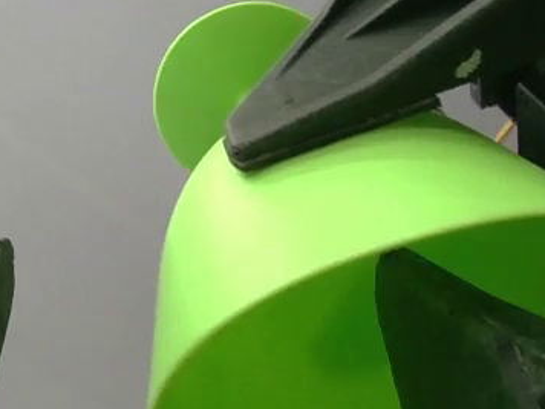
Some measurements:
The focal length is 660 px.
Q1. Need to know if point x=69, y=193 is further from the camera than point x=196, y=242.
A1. Yes.

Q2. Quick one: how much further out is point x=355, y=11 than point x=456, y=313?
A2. Close to 0.034 meters.

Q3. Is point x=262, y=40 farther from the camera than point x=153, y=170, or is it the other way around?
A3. Point x=153, y=170 is more distant.

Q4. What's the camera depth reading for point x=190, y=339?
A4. Somewhere near 0.103 meters.

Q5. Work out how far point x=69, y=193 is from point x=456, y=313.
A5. My estimate is 0.637 meters.

